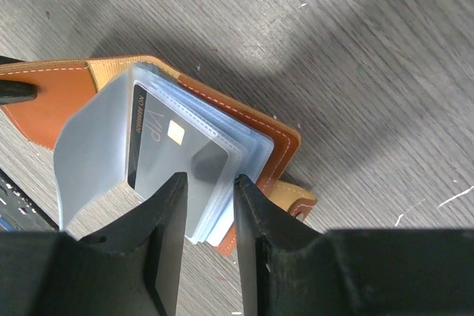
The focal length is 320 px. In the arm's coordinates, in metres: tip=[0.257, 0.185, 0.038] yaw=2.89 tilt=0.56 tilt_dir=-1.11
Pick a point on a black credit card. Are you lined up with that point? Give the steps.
Black credit card: at (158, 150)
Going straight down, the gripper lands at: (208, 180)
Gap right in the image ≈ -0.027 m
Gap up in the image ≈ 0.009 m
Image right, in the arm's axes = (cos(yaw), sin(yaw)) = (cos(2.89), sin(2.89)) = (-0.969, 0.249)
Image up, in the arm's axes = (-sin(yaw), cos(yaw)) = (-0.249, -0.969)
Move = gap right × image right + gap up × image up = -0.027 × (-0.969, 0.249) + 0.009 × (-0.249, -0.969) = (0.024, -0.015) m
Goal = tip + move = (0.257, 0.185) + (0.024, -0.015) = (0.281, 0.170) m
Distance to move = √(0.024² + (-0.015)²) = 0.028 m
Lined up (within 0.02 m)? 0.028 ≥ 0.02, so no
